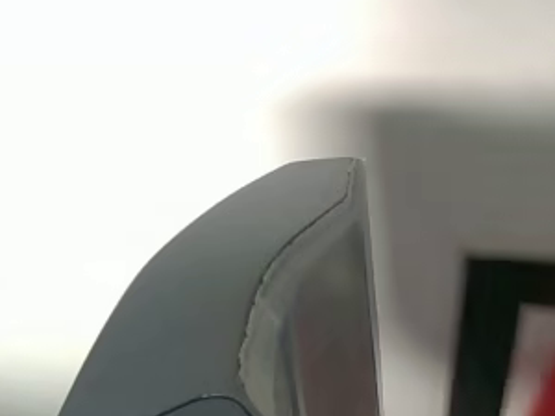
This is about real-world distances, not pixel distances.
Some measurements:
* **est. distance pixel (211, 56) to pixel (470, 163):** 65 mm.
* **pixel (470, 163) range from camera:** 170 mm.
* **pixel (311, 119) depth from viewpoint:** 172 mm.
* **deeper object, pixel (211, 56) vs pixel (504, 313):** Pixel (504, 313).
